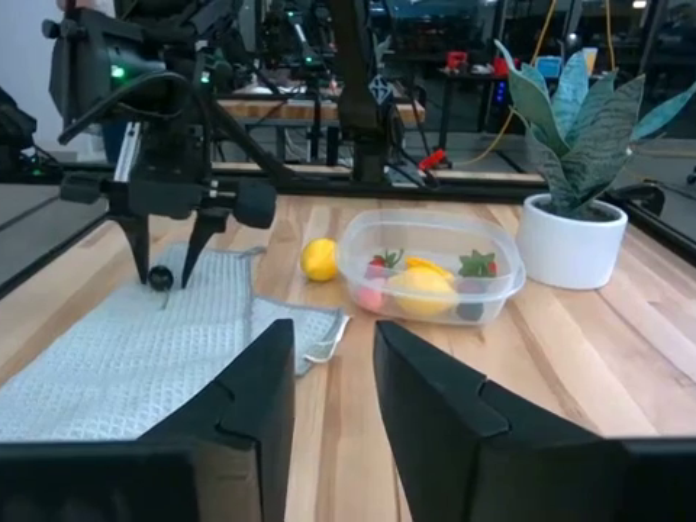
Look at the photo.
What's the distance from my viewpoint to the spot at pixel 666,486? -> 3.9 cm
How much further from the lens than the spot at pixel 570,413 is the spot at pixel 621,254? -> 26.1 cm
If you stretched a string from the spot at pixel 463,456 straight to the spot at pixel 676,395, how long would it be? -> 37.0 cm
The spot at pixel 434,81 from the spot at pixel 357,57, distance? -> 386.9 cm
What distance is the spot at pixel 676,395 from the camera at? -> 35.9 cm
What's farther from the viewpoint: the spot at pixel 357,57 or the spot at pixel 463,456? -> the spot at pixel 357,57
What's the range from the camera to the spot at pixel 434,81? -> 419.5 cm
